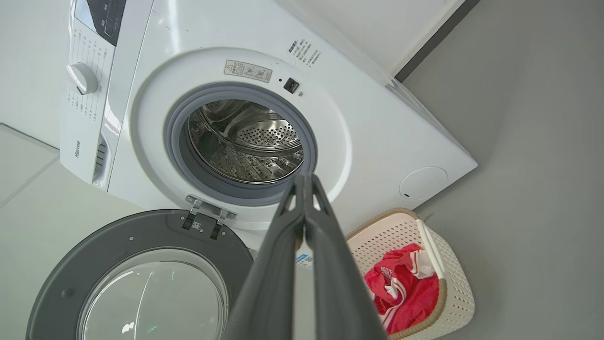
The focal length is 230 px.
**Give the depth of pixel (557, 96) relative to the camera. In mm, please. Write numbers in words.**
four hundred seventy-three millimetres

**Find out if pixel (48, 38) is farther than 2000 millimetres from the camera**
nope

**depth from camera for pixel (38, 211)
In mm, please. Write numbers in words.**
one thousand forty millimetres

